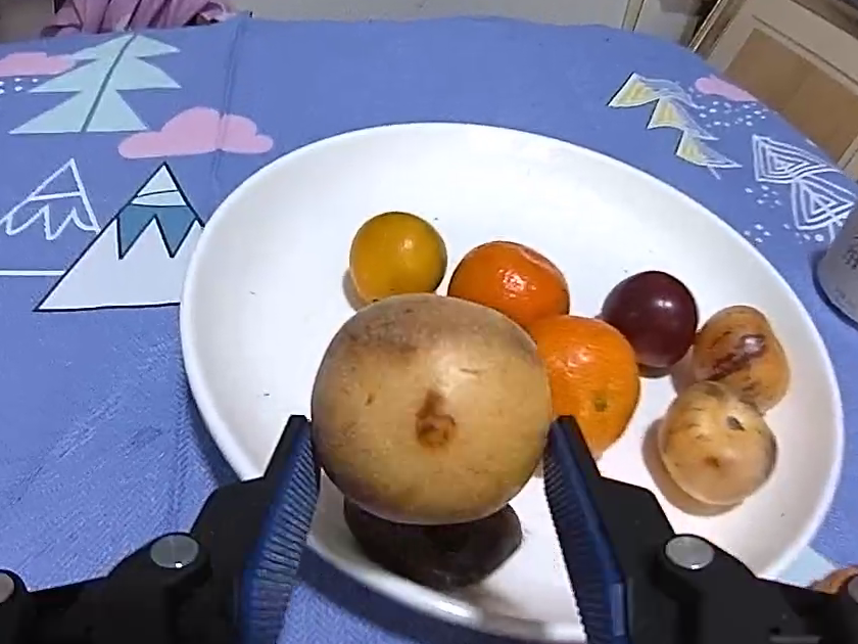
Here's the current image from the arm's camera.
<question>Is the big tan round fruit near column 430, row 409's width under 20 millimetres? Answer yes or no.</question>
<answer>No</answer>
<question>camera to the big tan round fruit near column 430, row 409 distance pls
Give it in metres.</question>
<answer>0.104 metres</answer>
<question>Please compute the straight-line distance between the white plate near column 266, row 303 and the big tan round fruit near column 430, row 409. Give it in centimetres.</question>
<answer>14.0 centimetres</answer>
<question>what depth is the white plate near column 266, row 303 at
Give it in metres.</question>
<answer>0.229 metres</answer>
